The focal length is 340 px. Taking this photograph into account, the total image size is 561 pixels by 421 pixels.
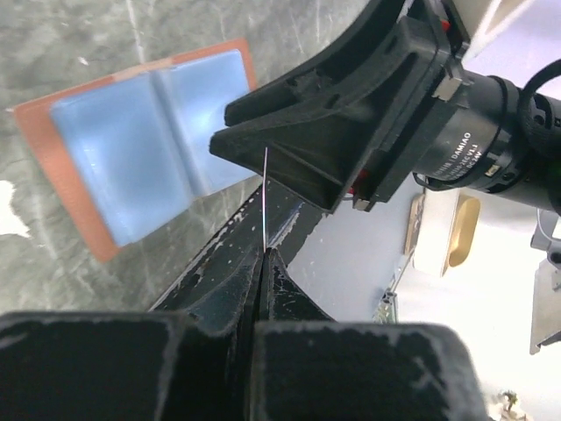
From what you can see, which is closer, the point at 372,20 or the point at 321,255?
the point at 372,20

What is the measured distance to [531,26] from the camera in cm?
53.4

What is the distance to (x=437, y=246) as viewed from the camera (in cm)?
89.0

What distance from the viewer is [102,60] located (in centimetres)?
20.0

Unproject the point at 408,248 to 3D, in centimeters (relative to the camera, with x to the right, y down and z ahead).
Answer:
(32.3, 9.0, 85.7)

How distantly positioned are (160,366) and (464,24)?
0.160 m

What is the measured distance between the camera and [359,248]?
59.7 cm

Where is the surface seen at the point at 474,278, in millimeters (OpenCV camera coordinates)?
(596, 201, 1041)

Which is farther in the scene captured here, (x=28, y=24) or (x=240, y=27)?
(x=240, y=27)

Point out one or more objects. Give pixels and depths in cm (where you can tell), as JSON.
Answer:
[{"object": "card holder", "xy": [145, 148], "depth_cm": 22.2}, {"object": "credit card", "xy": [264, 203]}]

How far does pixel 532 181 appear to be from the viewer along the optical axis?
6.75 inches

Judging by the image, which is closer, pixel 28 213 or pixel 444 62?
pixel 444 62

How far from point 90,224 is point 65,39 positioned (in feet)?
0.347

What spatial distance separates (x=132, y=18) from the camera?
0.208 m

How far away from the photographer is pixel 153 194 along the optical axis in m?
0.233

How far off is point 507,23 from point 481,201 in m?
0.930

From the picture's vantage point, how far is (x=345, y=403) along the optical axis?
0.096 ft

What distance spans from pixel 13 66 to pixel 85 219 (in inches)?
3.48
